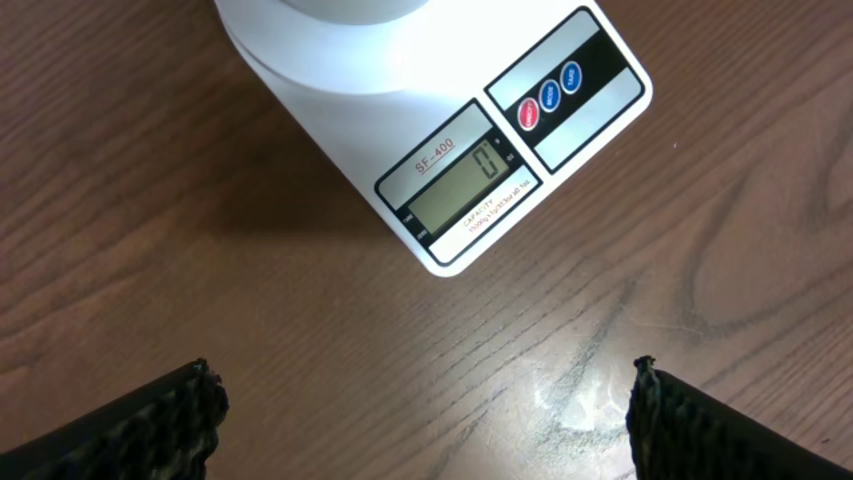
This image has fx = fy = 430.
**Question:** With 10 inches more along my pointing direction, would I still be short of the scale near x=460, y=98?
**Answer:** No

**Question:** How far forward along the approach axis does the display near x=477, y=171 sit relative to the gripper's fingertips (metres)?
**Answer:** 0.14

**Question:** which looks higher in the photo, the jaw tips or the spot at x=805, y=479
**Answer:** The jaw tips

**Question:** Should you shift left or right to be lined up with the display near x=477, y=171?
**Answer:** right

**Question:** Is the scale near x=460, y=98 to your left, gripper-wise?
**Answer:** No

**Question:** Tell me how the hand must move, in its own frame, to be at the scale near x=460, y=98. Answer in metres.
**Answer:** right by 0.02, up by 0.04, forward by 0.15

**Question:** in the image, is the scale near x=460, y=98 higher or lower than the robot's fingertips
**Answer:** Higher

